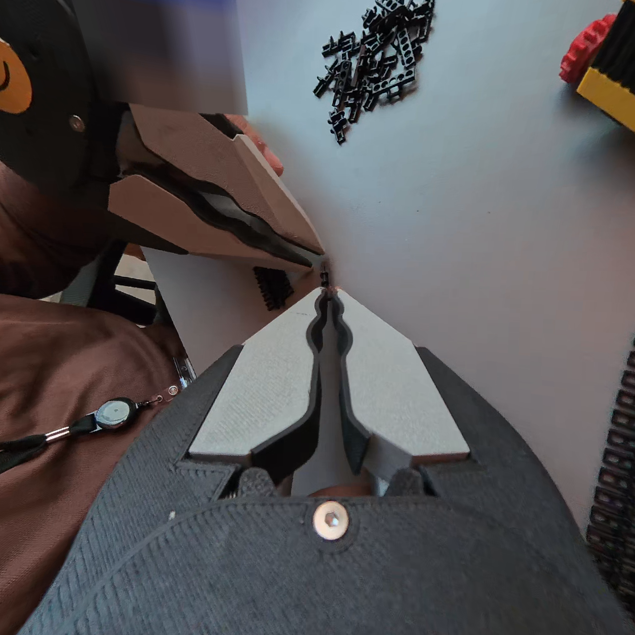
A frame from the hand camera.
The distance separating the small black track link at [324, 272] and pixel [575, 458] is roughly 5.0 inches.
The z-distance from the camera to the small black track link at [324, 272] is 6.3 inches.
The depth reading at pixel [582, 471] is 3.8 inches.
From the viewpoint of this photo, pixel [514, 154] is 4.6 inches away.
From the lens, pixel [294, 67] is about 7.4 inches away.
